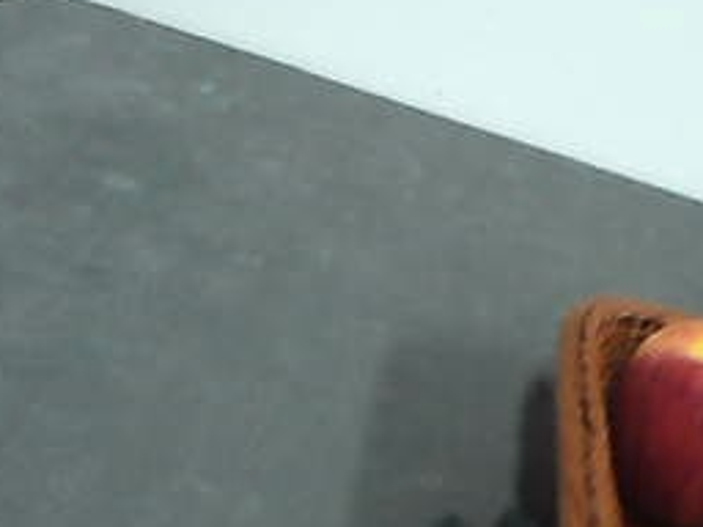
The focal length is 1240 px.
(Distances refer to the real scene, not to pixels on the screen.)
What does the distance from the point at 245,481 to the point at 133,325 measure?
0.09 metres

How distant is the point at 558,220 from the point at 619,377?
0.25 meters

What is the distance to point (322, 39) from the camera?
0.75 meters

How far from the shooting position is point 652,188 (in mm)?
761

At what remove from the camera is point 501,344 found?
0.55m

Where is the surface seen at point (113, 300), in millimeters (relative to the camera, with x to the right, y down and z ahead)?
(-92, 14, 499)

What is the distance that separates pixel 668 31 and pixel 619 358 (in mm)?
323

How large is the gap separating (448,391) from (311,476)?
3.48 inches

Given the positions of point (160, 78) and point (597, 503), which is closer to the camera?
point (597, 503)

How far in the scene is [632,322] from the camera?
0.47 metres

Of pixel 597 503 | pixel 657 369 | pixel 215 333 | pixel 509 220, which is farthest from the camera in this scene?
pixel 509 220

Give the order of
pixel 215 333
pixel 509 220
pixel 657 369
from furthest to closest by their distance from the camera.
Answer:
pixel 509 220 → pixel 215 333 → pixel 657 369

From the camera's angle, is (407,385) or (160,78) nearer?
(407,385)

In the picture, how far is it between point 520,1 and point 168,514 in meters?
0.43

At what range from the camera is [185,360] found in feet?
1.56

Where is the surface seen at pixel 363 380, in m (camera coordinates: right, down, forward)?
(0.005, 0.046, 0.495)

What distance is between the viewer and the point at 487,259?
2.023 ft

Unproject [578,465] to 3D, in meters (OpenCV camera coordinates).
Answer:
(0.069, 0.062, 0.377)

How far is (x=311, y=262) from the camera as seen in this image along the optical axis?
1.860 feet

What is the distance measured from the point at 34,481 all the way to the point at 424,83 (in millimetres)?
424

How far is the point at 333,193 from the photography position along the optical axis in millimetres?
636

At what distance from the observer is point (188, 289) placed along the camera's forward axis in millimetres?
519
